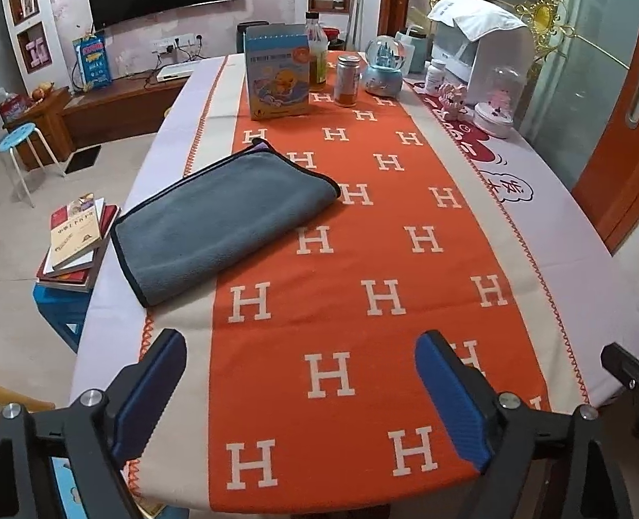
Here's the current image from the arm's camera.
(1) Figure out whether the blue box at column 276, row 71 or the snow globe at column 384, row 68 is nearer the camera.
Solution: the blue box
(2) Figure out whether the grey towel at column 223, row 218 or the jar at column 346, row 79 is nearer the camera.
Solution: the grey towel
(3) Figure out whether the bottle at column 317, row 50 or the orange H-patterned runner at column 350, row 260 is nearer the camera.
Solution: the orange H-patterned runner
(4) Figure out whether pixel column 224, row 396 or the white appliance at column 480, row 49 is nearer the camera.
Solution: pixel column 224, row 396
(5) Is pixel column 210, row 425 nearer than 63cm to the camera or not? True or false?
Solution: true
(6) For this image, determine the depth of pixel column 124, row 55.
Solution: 168.7cm
